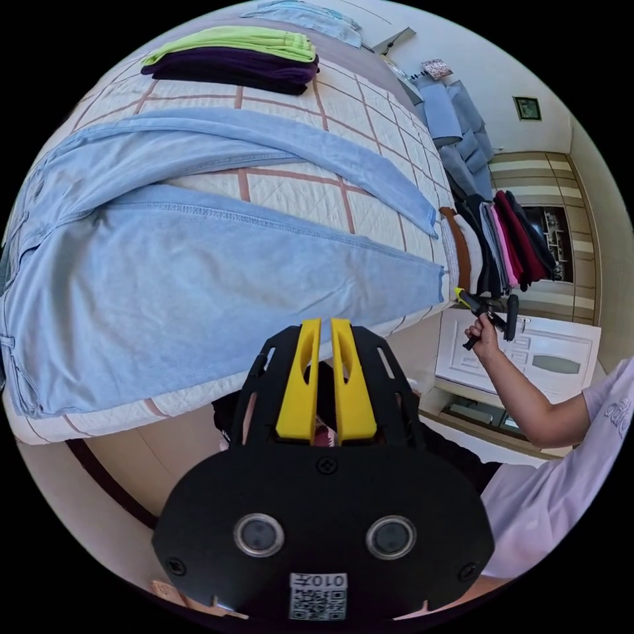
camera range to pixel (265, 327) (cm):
23
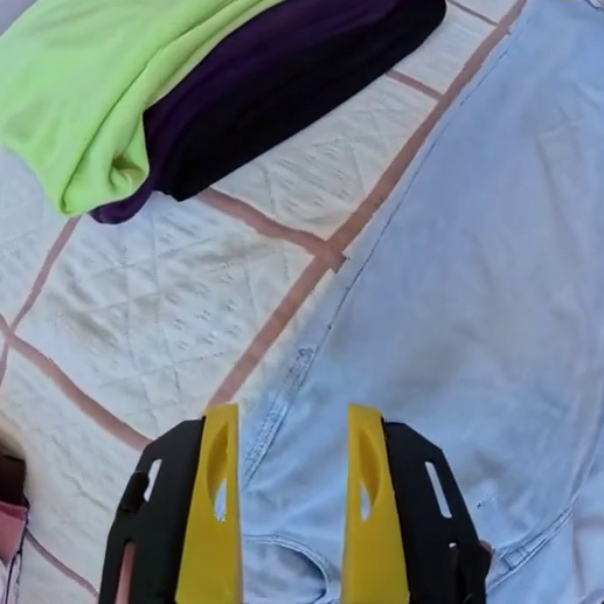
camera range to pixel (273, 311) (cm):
21
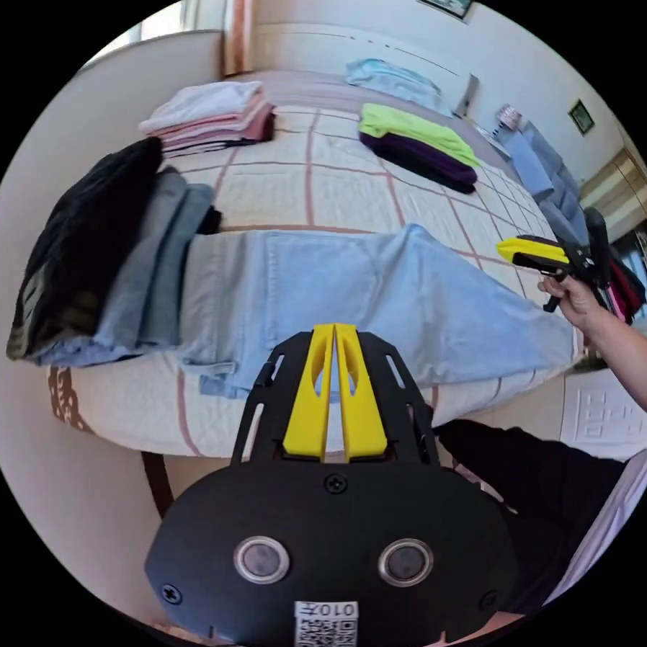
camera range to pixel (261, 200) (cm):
30
